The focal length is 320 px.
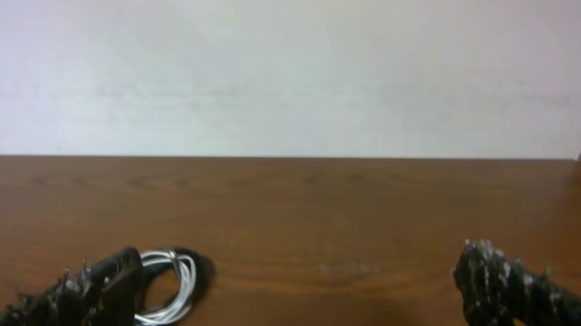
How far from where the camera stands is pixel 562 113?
60.0 cm

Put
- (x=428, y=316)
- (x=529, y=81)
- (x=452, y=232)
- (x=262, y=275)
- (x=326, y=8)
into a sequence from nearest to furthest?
(x=428, y=316)
(x=262, y=275)
(x=452, y=232)
(x=326, y=8)
(x=529, y=81)

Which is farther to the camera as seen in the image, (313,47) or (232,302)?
(313,47)

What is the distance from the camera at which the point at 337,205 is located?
1.701 feet

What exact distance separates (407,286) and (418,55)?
40.4 centimetres

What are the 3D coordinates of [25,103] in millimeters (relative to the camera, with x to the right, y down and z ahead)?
(-552, -123, 653)

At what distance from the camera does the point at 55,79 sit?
624mm

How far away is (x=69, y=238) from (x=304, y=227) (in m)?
0.350

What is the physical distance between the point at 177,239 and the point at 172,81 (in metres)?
0.317

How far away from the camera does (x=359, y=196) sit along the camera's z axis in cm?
53.9

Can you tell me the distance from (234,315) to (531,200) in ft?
1.643

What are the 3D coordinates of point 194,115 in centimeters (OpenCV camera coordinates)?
(-19.7, -9.7, 64.3)

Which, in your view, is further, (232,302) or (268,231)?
(268,231)

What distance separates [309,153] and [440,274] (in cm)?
35.6

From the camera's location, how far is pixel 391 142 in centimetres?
64.8

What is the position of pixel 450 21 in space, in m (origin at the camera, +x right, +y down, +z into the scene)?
(0.278, -0.245, 0.536)

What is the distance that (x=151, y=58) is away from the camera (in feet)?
1.946

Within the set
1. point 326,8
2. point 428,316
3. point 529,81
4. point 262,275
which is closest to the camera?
point 428,316

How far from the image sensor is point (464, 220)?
18.76 inches

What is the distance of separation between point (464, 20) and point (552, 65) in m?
0.190

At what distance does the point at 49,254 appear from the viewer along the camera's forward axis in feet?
1.433

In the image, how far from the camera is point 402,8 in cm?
53.0

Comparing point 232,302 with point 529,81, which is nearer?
point 232,302
